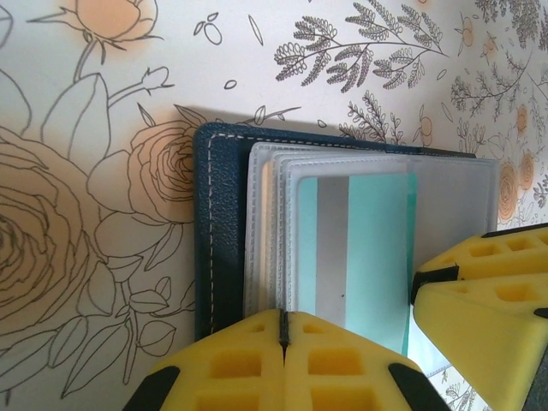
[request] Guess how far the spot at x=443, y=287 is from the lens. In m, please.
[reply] 0.112 metres
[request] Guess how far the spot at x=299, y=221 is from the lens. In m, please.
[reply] 0.093 metres
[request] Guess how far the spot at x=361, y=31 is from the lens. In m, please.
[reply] 0.125 metres
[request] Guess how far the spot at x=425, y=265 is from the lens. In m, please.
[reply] 0.128 metres
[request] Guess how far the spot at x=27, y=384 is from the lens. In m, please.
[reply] 0.067 metres
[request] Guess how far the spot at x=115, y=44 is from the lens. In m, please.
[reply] 0.074 metres
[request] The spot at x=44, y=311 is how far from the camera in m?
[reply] 0.068 metres
